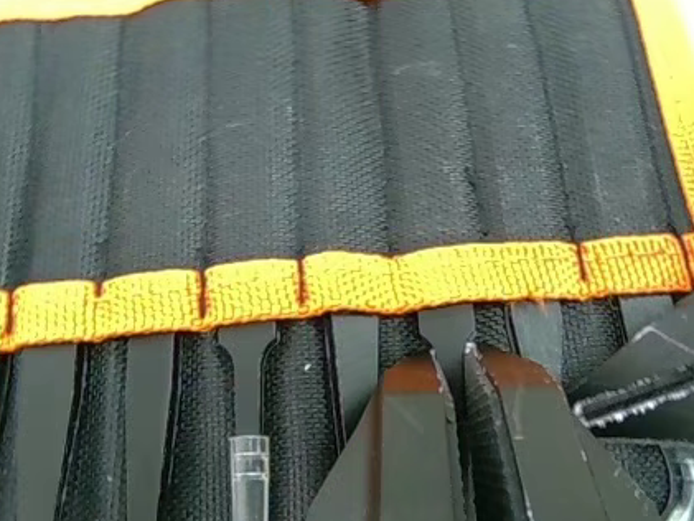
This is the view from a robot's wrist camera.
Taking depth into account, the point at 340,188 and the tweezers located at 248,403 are 40mm apart.
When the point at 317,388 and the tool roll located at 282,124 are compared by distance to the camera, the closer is the point at 317,388.
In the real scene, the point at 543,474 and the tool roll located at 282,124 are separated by 82mm, point to point.
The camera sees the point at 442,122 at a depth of 121mm.
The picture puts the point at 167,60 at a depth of 133mm.
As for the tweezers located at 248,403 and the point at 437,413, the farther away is the tweezers located at 248,403.
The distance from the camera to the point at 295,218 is 114mm.
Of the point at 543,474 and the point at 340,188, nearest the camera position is the point at 543,474.
